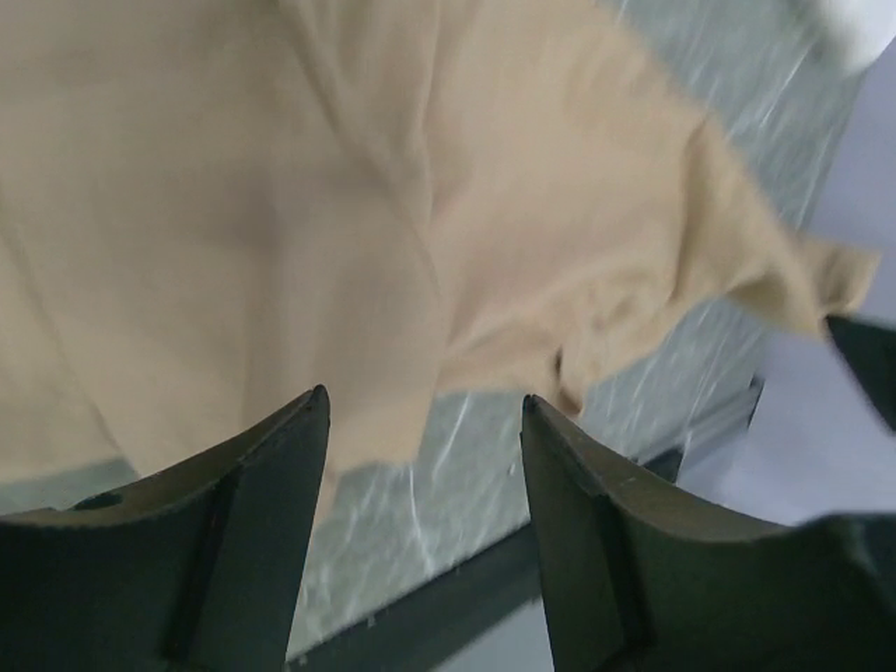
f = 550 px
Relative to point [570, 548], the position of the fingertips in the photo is higher.
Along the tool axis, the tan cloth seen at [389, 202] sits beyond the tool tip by 13 cm.
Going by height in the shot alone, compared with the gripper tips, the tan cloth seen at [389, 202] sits higher.
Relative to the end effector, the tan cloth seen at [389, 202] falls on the left.
